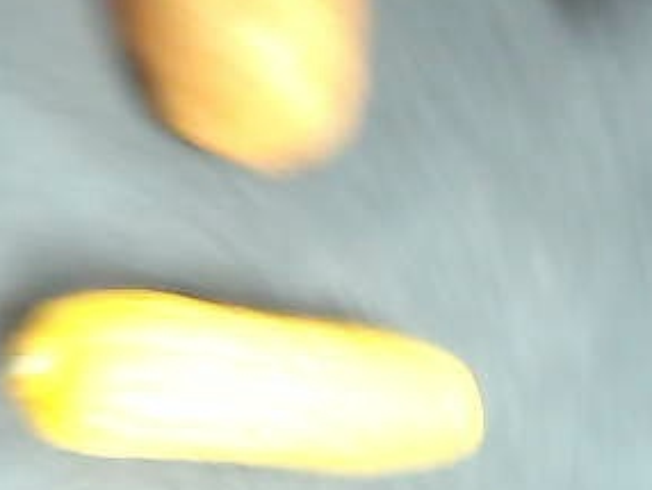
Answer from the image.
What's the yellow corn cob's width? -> about 3.8 centimeters
